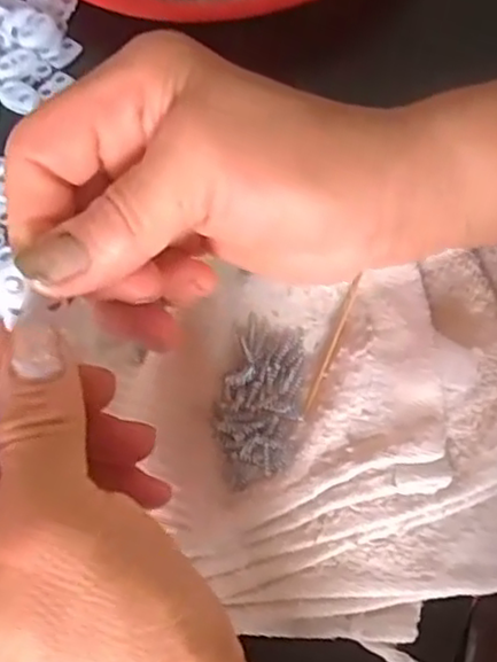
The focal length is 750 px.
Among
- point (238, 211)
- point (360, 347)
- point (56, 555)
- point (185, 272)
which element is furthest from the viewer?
point (360, 347)

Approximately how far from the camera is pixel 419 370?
0.897 ft

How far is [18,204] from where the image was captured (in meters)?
0.228

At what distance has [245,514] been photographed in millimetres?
269

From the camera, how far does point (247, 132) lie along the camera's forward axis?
0.206m

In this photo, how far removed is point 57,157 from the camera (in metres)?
0.228

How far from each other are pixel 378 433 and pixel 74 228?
12.6 cm

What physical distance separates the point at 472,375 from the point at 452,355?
0.035ft

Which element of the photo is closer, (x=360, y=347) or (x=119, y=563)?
(x=119, y=563)

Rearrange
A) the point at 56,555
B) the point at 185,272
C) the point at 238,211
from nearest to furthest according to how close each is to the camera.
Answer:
the point at 56,555
the point at 238,211
the point at 185,272

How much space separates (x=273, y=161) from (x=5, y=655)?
0.140 metres

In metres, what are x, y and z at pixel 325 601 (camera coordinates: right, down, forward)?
(0.027, 0.094, 0.256)

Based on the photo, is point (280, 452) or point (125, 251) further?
point (280, 452)

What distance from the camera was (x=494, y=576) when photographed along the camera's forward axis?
257mm

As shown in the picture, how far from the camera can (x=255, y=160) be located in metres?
0.208

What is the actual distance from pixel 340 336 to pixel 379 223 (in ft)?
0.219

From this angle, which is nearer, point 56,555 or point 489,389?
point 56,555

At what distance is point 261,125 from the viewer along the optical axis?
208 mm

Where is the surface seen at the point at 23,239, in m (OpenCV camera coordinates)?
(-0.065, -0.027, 0.229)

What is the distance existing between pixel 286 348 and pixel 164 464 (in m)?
0.064

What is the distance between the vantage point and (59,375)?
0.703 ft

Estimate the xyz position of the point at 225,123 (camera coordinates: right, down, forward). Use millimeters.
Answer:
(-6, -56, 205)

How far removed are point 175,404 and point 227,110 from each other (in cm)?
12.1
